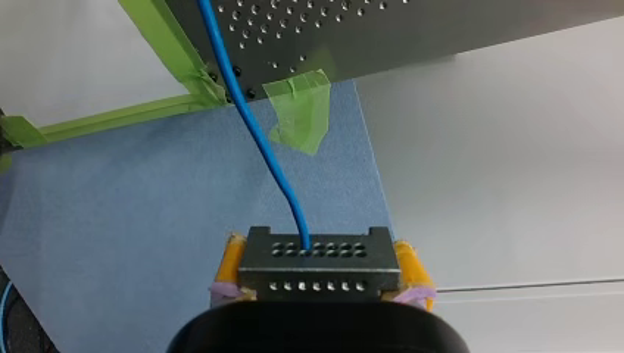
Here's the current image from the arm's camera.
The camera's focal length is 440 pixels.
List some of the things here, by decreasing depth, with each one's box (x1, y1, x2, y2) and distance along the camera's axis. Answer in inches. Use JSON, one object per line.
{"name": "blue mat", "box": [0, 82, 390, 353], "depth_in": 28.5}
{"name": "green tape", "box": [0, 154, 12, 174], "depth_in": 26.1}
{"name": "green tape", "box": [0, 116, 47, 149], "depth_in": 23.3}
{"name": "green tape", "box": [40, 96, 206, 143], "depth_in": 20.6}
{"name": "green tape", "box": [263, 71, 331, 156], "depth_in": 19.1}
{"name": "perforated gray metal panel", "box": [168, 0, 624, 99], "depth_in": 16.9}
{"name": "green tape", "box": [119, 0, 227, 107], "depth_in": 16.8}

